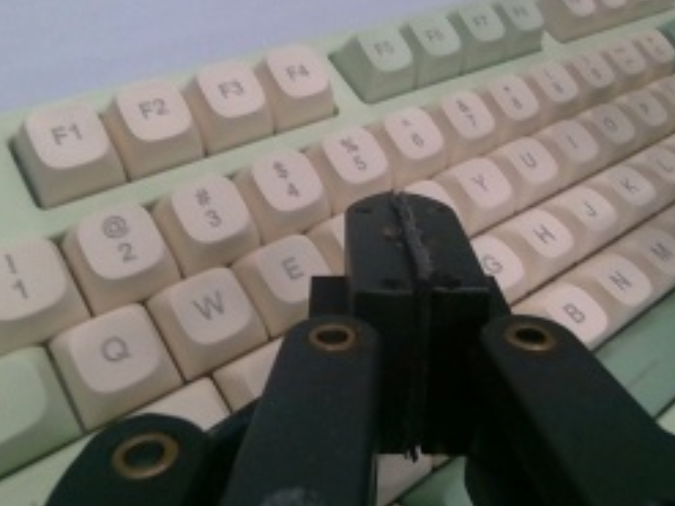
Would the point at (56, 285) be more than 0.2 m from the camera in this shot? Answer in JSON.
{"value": false}

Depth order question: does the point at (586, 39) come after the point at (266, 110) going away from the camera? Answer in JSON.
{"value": true}

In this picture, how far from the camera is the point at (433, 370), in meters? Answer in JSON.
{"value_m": 0.078}

